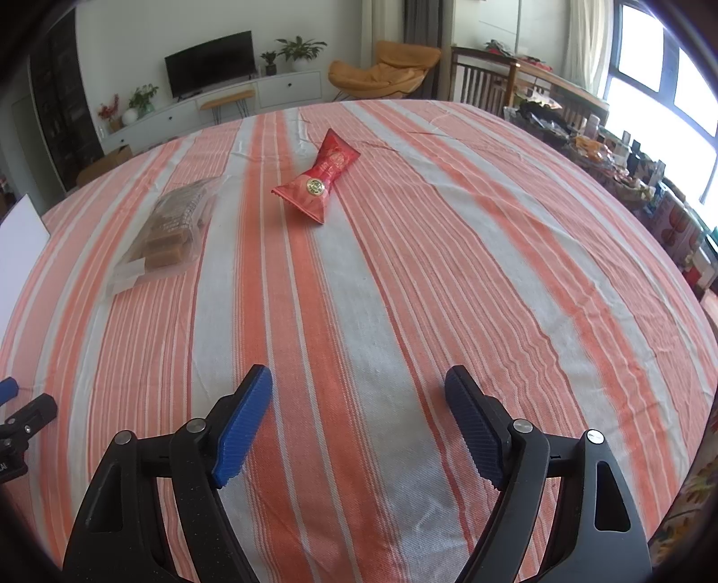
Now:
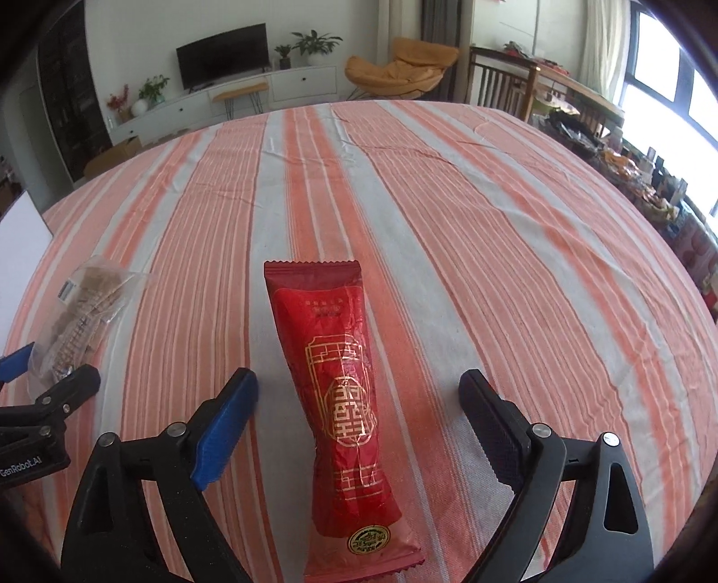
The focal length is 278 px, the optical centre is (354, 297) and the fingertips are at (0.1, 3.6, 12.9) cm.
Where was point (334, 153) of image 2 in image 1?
[290, 150]
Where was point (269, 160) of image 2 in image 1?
[235, 160]
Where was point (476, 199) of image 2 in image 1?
[410, 177]
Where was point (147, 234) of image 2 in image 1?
[130, 228]
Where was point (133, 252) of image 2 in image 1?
[117, 244]
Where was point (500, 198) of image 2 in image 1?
[435, 175]
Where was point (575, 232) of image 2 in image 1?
[514, 201]
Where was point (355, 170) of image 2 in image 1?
[304, 163]
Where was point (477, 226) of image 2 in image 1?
[405, 198]
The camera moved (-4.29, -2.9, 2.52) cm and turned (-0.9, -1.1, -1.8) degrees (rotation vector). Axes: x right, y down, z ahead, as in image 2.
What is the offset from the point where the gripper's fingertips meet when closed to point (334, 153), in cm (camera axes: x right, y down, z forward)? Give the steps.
Match in image 1: (290, 150)
Lens distortion: too large to triangulate
Depth ≈ 25.7 cm
Right of the camera ≈ -2.1 cm
Down from the camera ≈ -14.8 cm
From the fingertips = (right, down, depth) - fingertips = (-2.1, -14.8, 25.7) - (0.1, 3.6, 12.9) = (-2.2, -18.4, 12.8) cm
Between the fingers? no
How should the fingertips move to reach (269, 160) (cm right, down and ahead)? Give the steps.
Match in image 1: (235, 160)
Lens distortion: too large to triangulate
Depth ≈ 25.4 cm
Right of the camera ≈ -9.0 cm
Down from the camera ≈ -14.3 cm
From the fingertips = (right, down, depth) - fingertips = (-9.0, -14.3, 25.4) - (0.1, 3.6, 12.9) = (-9.1, -17.9, 12.5) cm
Between the fingers? no
